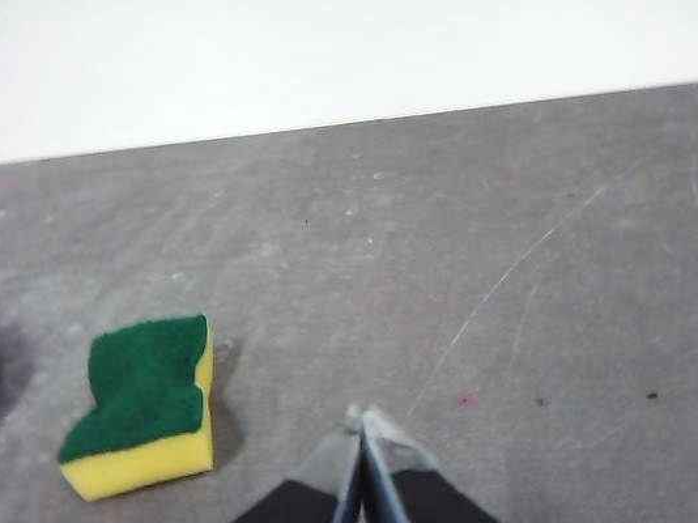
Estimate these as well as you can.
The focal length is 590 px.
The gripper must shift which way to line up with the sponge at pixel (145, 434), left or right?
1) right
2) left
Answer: 2
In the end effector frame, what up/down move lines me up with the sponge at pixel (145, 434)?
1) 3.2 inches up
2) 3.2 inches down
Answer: 2
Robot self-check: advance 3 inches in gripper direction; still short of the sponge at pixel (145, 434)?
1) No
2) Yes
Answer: 2
